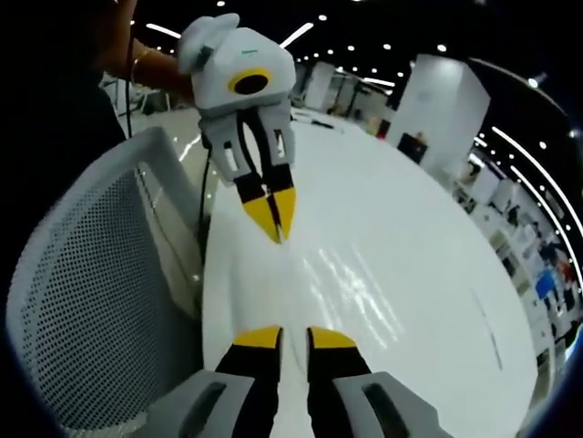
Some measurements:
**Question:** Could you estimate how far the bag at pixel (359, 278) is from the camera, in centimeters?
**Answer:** From the lens, the bag at pixel (359, 278) is about 26.9 cm away.

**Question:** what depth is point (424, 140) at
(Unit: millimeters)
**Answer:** From the viewpoint of this photo, point (424, 140) is 2032 mm away.

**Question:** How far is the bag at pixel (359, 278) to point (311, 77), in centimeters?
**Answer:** The straight-line distance between the bag at pixel (359, 278) and point (311, 77) is 576.8 cm.

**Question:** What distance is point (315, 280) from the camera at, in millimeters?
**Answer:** The estimated depth of point (315, 280) from the camera is 250 mm.

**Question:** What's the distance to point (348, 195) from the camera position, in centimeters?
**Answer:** Seen from the camera, point (348, 195) lies at a depth of 44.0 cm.

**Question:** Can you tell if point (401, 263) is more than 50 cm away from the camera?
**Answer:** No.

